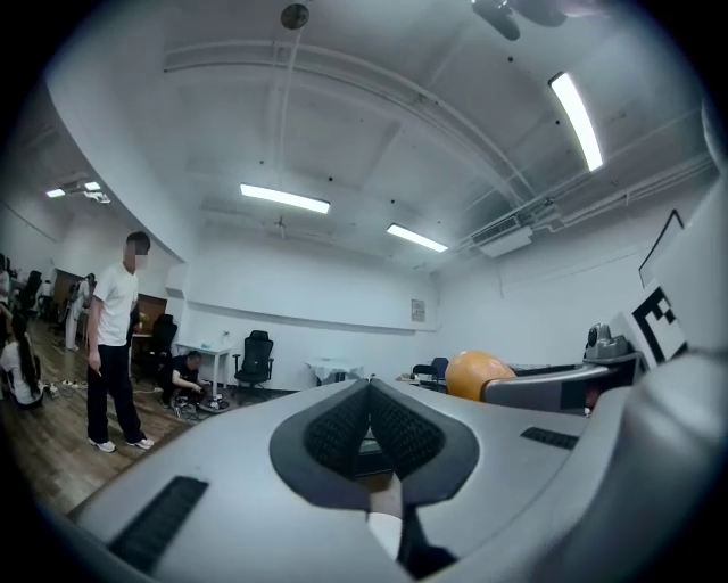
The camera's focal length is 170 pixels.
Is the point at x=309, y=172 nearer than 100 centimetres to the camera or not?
nope
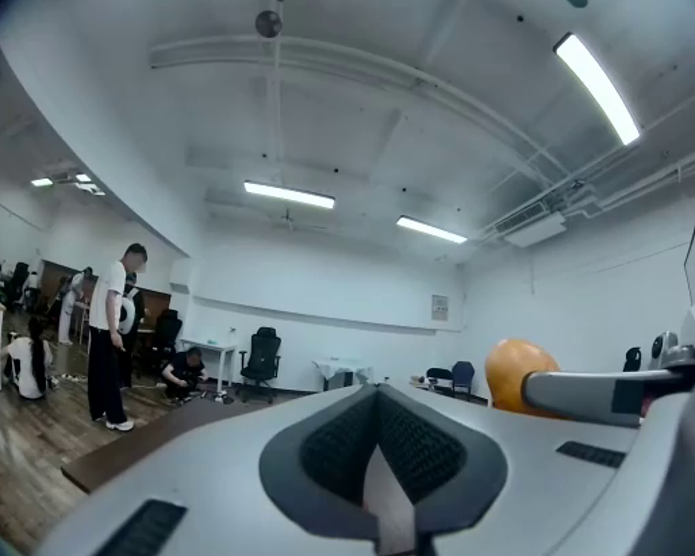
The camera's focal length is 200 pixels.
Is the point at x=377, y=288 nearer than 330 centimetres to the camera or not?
nope
